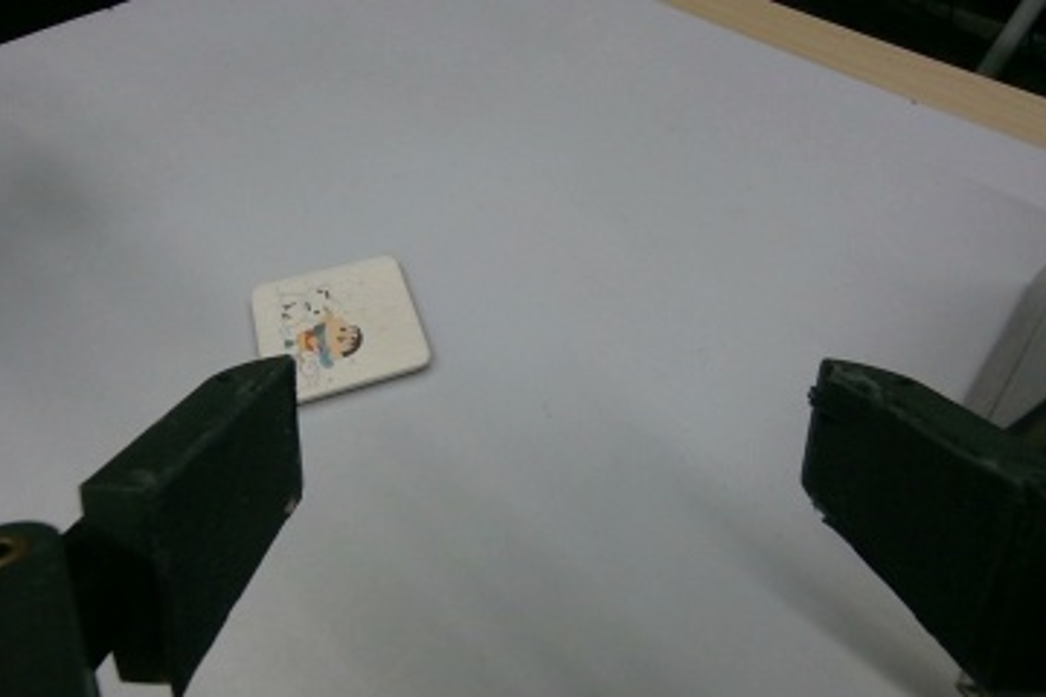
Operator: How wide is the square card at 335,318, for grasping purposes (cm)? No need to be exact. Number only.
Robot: 6
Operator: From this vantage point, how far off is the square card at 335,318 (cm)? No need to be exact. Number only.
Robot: 23
